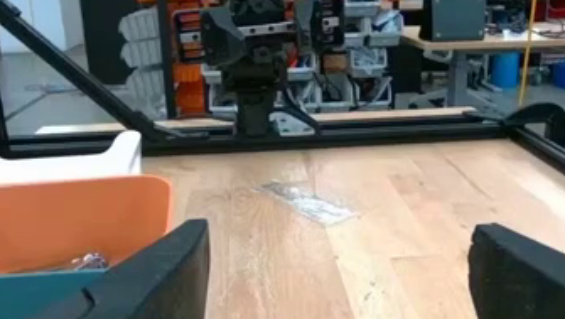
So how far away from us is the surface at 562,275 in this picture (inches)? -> Around 3.1 in.
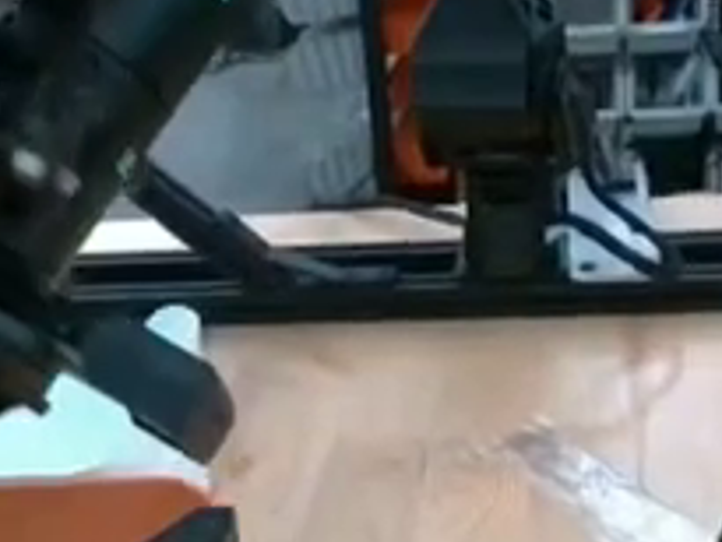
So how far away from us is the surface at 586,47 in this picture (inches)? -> Around 87.0 in.
